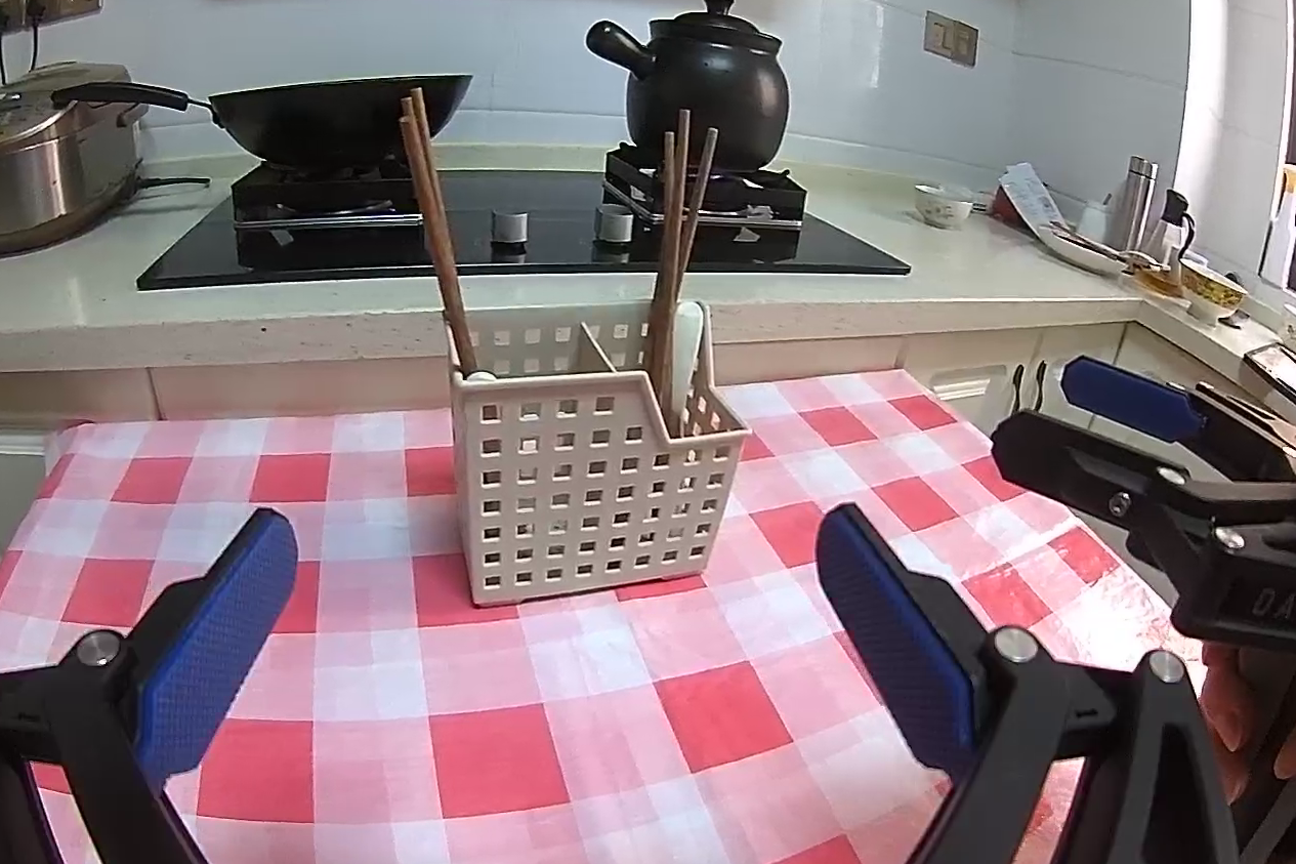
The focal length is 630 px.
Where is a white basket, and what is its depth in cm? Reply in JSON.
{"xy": [579, 493], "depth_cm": 30.3}
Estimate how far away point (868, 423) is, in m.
0.52
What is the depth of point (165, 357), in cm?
42.6
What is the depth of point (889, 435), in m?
0.51
